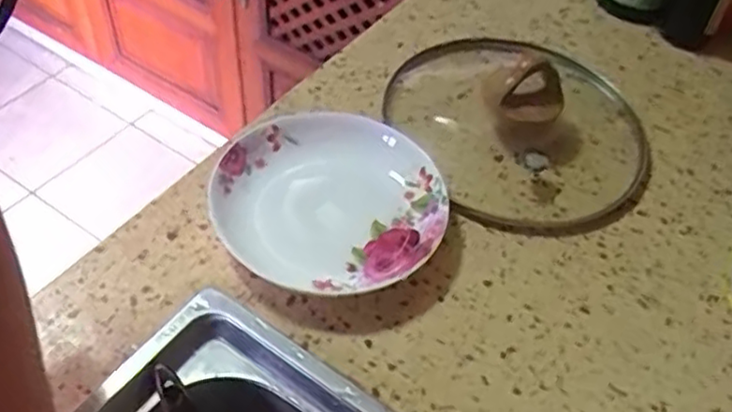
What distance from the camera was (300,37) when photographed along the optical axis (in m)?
1.274

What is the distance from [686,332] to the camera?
1.824ft

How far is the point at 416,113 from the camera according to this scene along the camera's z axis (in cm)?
70.0

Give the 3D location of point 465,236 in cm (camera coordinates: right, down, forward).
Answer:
(8.8, 2.7, 60.3)

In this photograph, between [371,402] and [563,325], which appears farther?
[563,325]

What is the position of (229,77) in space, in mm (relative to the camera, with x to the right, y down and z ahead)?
(-291, -275, 1463)

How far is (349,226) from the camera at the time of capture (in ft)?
1.925

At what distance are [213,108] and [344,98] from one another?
3.051 ft

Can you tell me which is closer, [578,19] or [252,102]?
[578,19]

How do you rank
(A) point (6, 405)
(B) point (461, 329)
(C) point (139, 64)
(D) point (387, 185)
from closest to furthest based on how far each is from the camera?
(A) point (6, 405) < (B) point (461, 329) < (D) point (387, 185) < (C) point (139, 64)

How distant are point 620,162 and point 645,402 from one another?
0.824 ft

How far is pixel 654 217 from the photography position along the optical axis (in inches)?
24.80

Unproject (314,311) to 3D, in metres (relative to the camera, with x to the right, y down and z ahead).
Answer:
(-0.040, 0.084, 0.542)

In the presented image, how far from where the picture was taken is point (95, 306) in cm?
52.4

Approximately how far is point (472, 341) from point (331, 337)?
0.360 feet

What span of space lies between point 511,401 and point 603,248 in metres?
0.177

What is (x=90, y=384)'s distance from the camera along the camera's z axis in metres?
0.486

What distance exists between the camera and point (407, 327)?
538 millimetres

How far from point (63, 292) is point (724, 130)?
646 mm

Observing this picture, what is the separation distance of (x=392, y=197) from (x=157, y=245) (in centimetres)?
20.5

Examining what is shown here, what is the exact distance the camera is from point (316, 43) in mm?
1258

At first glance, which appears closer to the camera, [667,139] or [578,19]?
[667,139]

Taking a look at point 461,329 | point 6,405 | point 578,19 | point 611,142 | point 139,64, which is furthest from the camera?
point 139,64
